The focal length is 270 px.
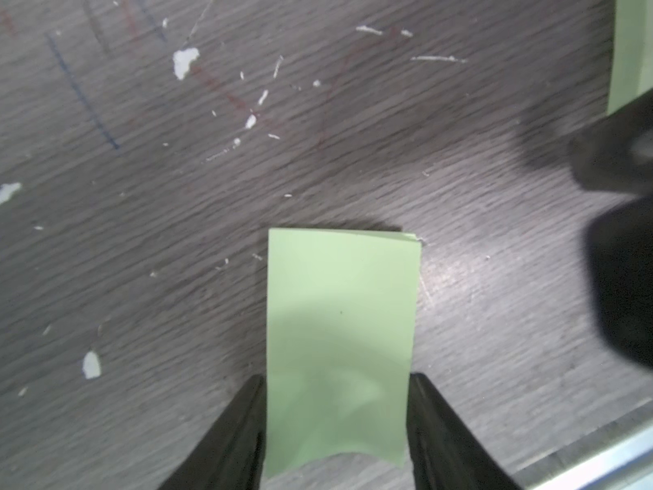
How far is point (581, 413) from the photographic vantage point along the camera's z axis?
11.8cm

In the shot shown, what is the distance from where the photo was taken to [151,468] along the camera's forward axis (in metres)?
0.107

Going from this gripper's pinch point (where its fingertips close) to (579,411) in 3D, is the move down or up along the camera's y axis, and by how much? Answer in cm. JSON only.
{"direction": "down", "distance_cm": 2.0}

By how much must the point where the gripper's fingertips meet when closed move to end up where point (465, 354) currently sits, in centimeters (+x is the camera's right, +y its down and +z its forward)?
(5.4, -0.6, 1.4)

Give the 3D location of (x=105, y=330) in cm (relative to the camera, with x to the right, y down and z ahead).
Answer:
(-7.8, 2.8, 10.0)

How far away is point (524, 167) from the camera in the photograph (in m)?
0.104

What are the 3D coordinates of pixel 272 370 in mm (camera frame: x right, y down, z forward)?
(-17, 38, 90)

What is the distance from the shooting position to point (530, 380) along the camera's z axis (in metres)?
0.114

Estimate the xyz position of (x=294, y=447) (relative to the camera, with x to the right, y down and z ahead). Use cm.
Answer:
(-1.1, 6.2, 9.3)

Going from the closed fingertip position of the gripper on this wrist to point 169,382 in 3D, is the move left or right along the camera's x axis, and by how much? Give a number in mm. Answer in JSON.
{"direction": "left", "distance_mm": 60}

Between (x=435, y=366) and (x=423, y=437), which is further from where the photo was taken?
(x=435, y=366)

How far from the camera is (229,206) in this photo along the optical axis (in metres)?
0.098

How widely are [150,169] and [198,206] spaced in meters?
0.020

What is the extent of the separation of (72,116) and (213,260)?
0.208 feet

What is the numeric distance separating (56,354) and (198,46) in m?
0.112

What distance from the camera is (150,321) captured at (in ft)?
0.331

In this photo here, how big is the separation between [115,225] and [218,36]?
7.0 centimetres

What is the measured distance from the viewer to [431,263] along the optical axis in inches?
4.09

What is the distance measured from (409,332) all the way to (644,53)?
130 mm

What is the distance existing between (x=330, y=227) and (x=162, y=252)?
0.060 m

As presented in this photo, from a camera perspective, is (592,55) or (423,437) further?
(592,55)

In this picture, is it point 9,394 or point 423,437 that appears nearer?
point 423,437

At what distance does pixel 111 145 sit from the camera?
3.67 inches

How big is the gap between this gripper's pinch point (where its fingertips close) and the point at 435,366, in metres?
0.043

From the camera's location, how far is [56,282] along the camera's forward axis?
3.82 inches
